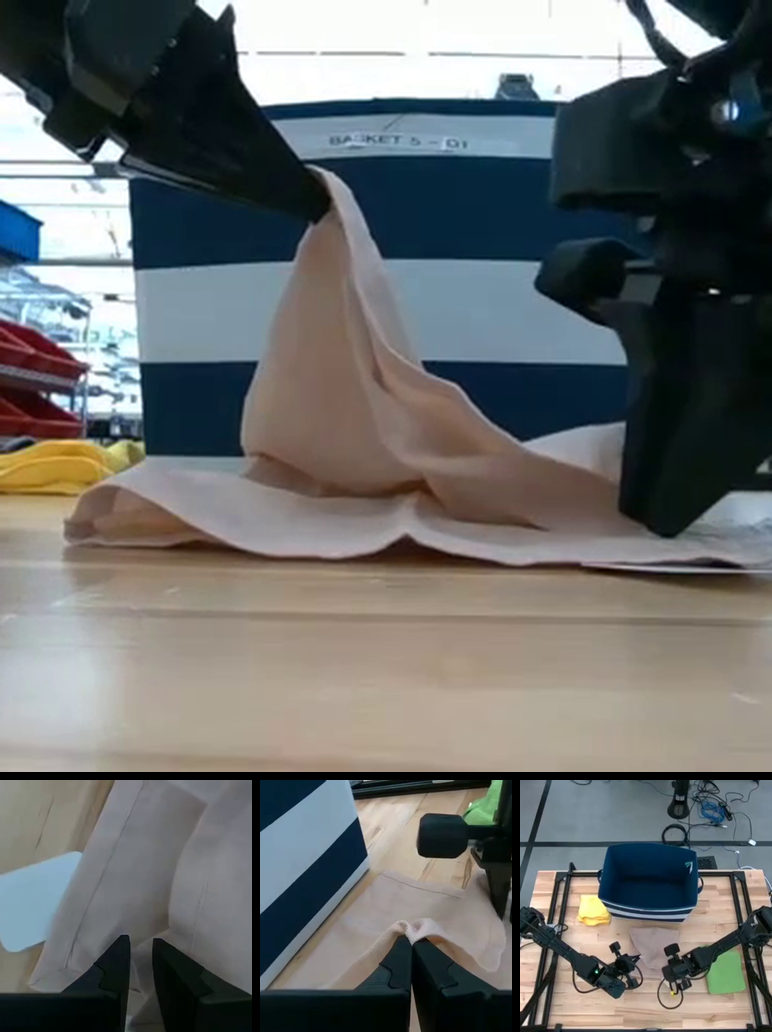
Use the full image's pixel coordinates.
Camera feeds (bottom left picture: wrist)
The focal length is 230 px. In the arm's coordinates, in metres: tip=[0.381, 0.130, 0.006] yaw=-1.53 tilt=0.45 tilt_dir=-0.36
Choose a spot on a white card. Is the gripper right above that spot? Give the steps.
White card: at (28, 898)
Spot straight below the gripper: (137, 943)
Offset right in the picture ~ -0.054 m
Offset up in the picture ~ 0.022 m
Picture right, in the arm's axes = (cos(yaw), sin(yaw)) = (cos(-1.53), sin(-1.53)) = (0.041, -0.999)
Picture up, in the arm's axes = (-sin(yaw), cos(yaw)) = (0.999, 0.041)
Move = offset right * picture right + offset up * picture up = -0.054 * (0.041, -0.999) + 0.022 * (0.999, 0.041) = (0.020, 0.055) m
Target = tip + move = (0.381, 0.130) + (0.020, 0.055) = (0.401, 0.185) m
Length of the move = sqrt(0.020**2 + 0.055**2) = 0.059 m
Lined up (within 0.02 m)? 0.059 >= 0.02, so no
